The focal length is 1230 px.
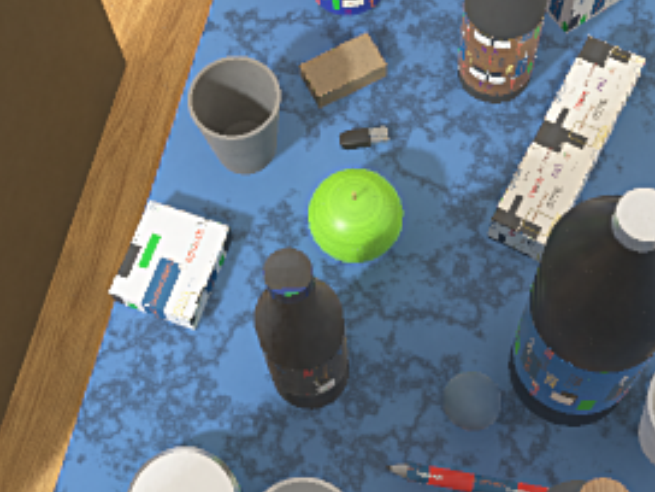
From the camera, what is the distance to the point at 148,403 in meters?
0.95

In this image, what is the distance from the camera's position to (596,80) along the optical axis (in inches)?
38.81

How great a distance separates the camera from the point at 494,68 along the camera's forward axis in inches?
38.25

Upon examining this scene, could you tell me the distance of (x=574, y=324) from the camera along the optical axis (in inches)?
28.54

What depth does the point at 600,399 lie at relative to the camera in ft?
2.80

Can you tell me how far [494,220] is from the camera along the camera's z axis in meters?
0.95

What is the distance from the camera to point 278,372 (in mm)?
864
